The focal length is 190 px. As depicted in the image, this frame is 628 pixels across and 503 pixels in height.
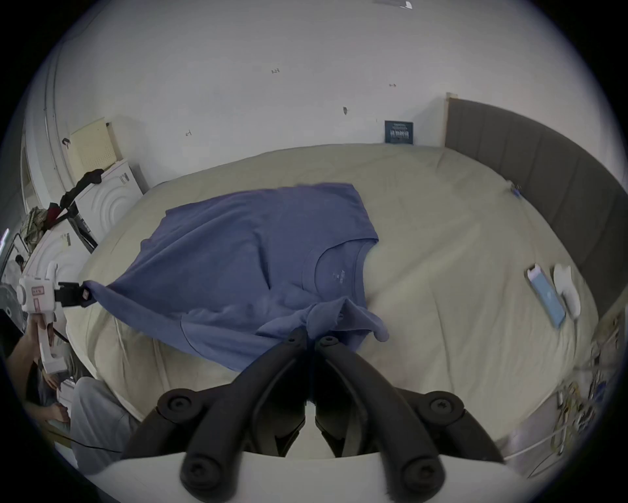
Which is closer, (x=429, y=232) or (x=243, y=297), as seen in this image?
(x=243, y=297)

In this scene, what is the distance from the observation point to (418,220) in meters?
0.337

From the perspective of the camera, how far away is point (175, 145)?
0.900 m

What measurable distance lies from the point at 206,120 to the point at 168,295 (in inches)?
44.18

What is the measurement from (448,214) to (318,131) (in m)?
0.854

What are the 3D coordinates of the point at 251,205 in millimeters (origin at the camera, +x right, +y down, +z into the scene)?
(-126, -93, 351)

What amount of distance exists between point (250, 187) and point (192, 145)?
0.848 m

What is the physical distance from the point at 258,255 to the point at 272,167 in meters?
0.521

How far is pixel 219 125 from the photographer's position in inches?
33.29

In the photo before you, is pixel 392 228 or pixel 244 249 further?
pixel 392 228

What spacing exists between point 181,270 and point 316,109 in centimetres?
98.8

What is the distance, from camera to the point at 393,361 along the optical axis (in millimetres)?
178

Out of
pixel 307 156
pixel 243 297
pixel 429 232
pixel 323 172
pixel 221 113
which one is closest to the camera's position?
pixel 243 297

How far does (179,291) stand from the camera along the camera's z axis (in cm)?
24.1

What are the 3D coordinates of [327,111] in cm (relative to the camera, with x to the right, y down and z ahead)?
(7.1, -74.9, 81.3)

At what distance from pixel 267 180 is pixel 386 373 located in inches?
23.40

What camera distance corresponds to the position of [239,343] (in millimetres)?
168

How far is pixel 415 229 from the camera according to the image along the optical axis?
321 millimetres

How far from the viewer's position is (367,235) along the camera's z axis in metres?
0.314

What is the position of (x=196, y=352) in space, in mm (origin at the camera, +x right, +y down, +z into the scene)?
(-142, 122, 173)

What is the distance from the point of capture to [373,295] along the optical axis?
0.244 meters

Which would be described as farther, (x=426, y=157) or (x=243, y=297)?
(x=426, y=157)

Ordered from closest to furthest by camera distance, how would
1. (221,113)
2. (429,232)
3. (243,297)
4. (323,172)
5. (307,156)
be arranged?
(243,297)
(429,232)
(323,172)
(307,156)
(221,113)
